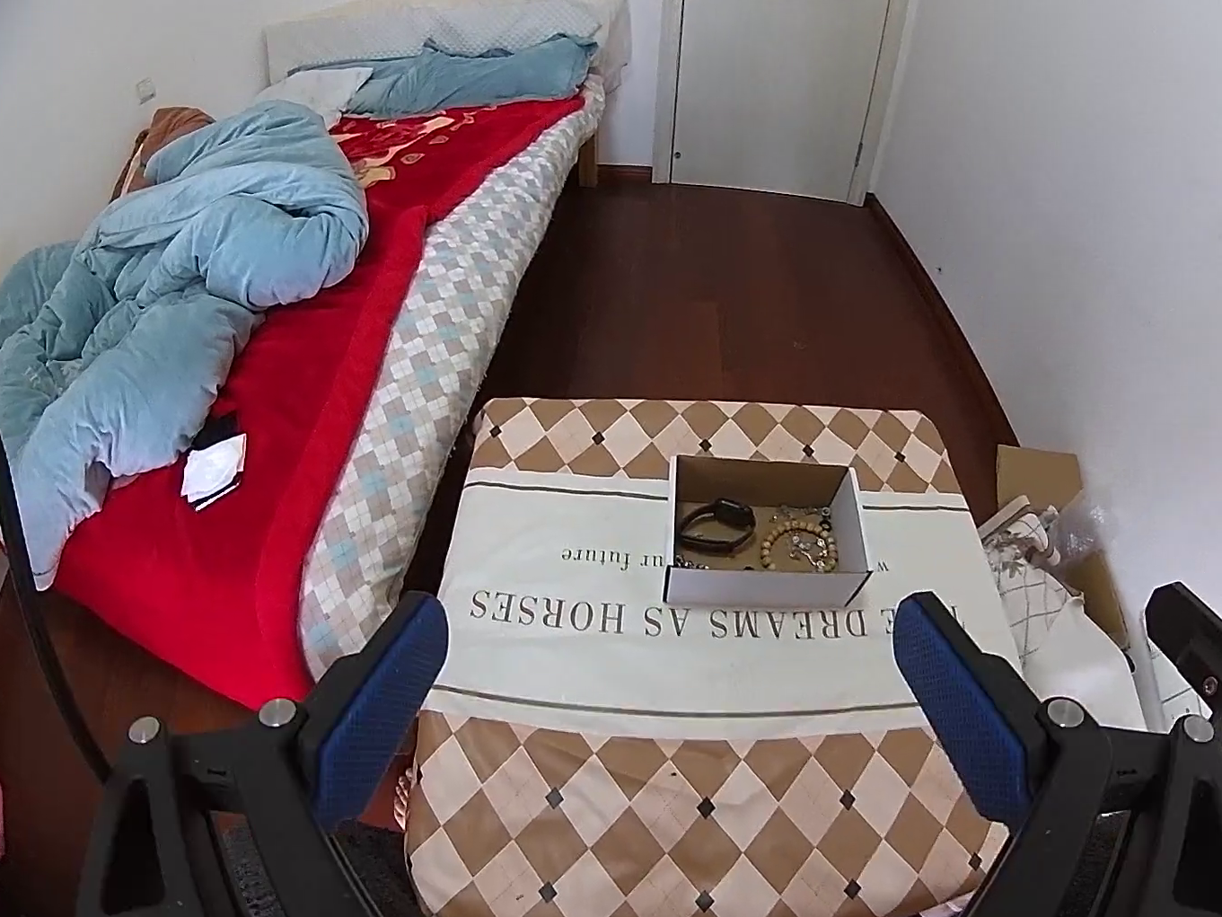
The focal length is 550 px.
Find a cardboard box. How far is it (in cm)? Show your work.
Location: (700, 480)
Edge pixels: (765, 607), (775, 461)
Size in the image = √((775 - 765)² + (607 - 461)²) = 146 px
Real size ≈ 14.1 cm
Depth = focal length × real size / size in the image = 550 × 14.1 / 146 = 53.1 cm
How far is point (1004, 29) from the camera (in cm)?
100.4
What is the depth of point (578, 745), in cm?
39.2
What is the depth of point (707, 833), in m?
0.348
